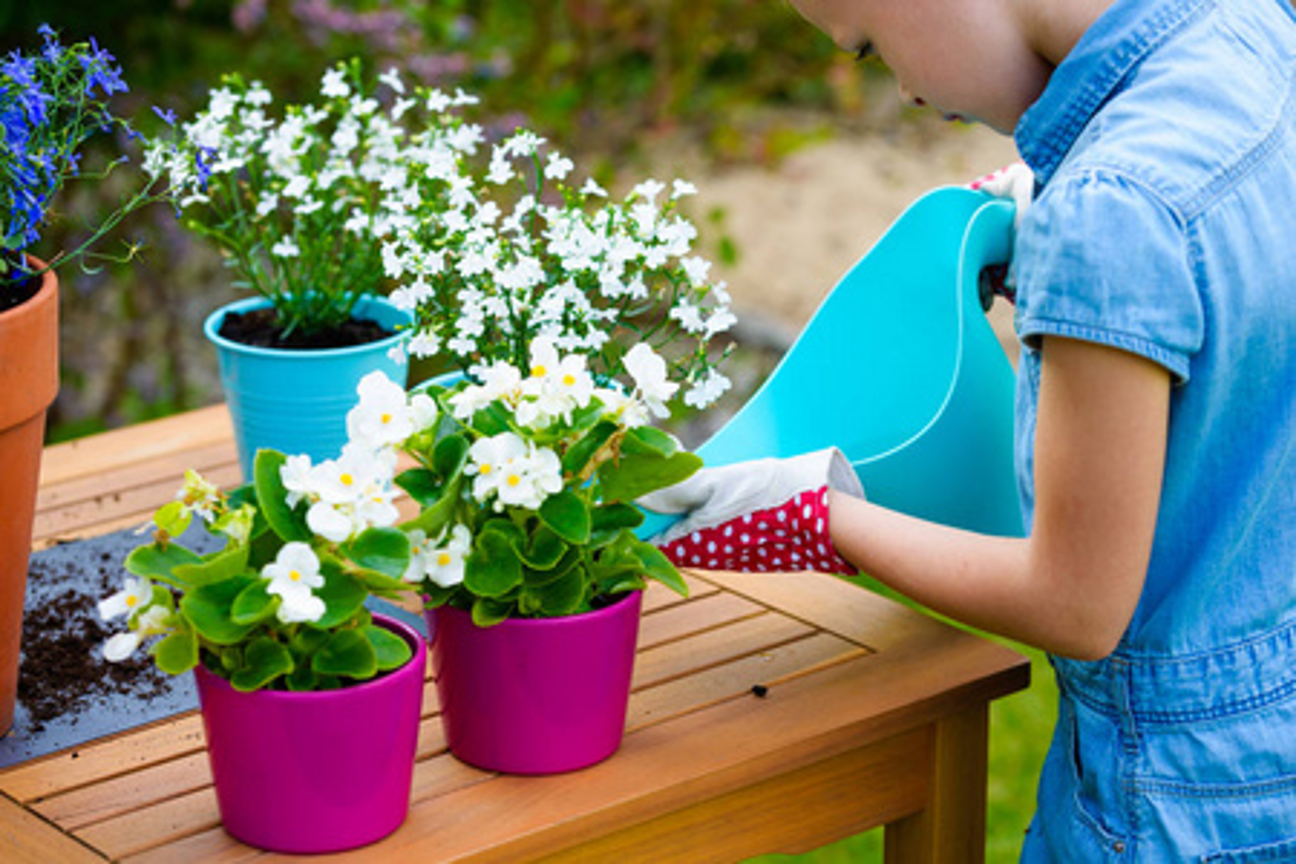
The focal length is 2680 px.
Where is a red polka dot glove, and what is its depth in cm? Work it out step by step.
Pixel: (758, 514)
Opposite edges: (655, 537), (862, 496)
Size in the image = √((862 - 655)² + (537 - 496)²) = 211 px
Physical size ≈ 11.9 cm
Distance = focal length × physical size / size in the image = 2680 × 11.9 / 211 = 151.1 cm
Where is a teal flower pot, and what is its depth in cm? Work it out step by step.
Pixel: (300, 384)
Opposite edges: (231, 413), (407, 338)
Size in the image = √((407 - 231)² + (413 - 338)²) = 191 px
Physical size ≈ 12.7 cm
Distance = focal length × physical size / size in the image = 2680 × 12.7 / 191 = 178.2 cm
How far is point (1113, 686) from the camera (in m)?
1.50
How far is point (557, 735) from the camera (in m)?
1.47
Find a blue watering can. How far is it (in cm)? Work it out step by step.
Pixel: (902, 375)
Opposite edges: (856, 470), (989, 197)
Size in the image = √((989 - 856)² + (470 - 197)²) = 304 px
Physical size ≈ 19.8 cm
Distance = focal length × physical size / size in the image = 2680 × 19.8 / 304 = 174.6 cm
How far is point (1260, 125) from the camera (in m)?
1.41
